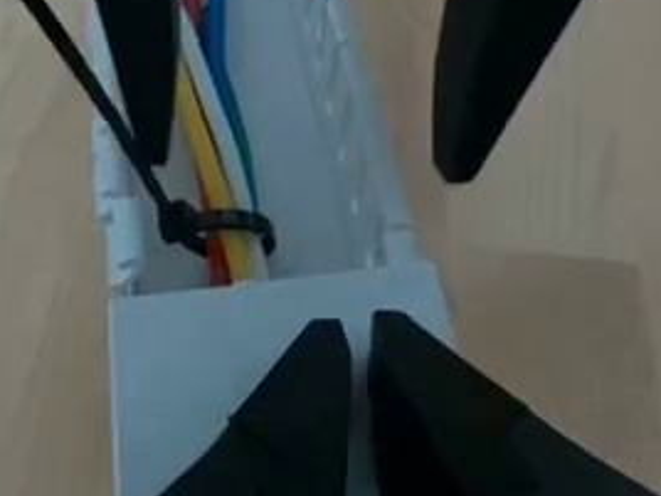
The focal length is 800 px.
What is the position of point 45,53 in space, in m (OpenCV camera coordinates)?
(-0.080, -0.055, 0.217)

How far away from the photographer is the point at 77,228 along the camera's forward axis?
0.187 m

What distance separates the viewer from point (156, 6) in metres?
0.102

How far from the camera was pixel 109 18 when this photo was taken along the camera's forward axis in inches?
4.03

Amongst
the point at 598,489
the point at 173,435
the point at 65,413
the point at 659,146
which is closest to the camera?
the point at 598,489

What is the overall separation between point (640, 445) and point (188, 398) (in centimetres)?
10.4

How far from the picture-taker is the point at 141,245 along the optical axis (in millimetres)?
124

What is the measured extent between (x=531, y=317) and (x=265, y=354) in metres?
0.090

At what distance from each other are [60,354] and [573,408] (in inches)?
4.30

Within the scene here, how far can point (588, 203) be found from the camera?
0.663ft

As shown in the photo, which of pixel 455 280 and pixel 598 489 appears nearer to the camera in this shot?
pixel 598 489

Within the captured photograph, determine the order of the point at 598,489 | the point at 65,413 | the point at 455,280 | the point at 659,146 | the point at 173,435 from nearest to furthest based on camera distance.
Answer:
the point at 598,489 → the point at 173,435 → the point at 65,413 → the point at 455,280 → the point at 659,146

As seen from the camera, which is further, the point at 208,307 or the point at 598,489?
the point at 208,307

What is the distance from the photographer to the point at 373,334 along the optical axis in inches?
3.89

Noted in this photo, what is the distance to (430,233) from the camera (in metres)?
0.193

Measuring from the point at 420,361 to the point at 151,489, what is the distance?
0.040m

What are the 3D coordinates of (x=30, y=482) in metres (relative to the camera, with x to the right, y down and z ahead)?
(-0.059, 0.046, 0.154)

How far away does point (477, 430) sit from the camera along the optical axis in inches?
2.86

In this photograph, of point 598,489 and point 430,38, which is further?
point 430,38

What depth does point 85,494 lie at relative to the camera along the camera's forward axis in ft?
0.504

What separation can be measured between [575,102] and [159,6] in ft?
0.486

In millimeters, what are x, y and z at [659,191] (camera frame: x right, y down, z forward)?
(82, -14, 205)

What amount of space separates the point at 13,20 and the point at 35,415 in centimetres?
12.2
